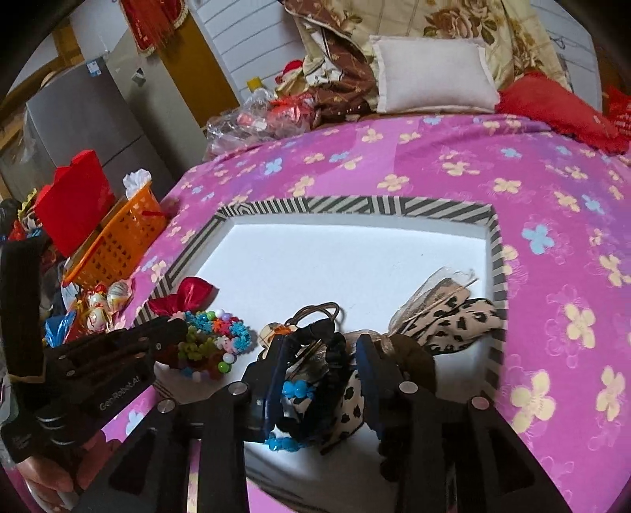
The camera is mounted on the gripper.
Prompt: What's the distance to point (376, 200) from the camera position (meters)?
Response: 0.203 m

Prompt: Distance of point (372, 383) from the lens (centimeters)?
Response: 8.3 cm

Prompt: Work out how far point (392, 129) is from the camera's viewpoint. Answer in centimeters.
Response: 38.8 cm

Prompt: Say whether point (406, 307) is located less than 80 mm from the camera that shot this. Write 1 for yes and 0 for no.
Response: 0

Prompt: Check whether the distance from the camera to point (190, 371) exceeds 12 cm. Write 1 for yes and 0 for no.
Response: 1

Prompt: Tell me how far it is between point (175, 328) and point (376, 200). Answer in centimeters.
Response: 20.2 cm

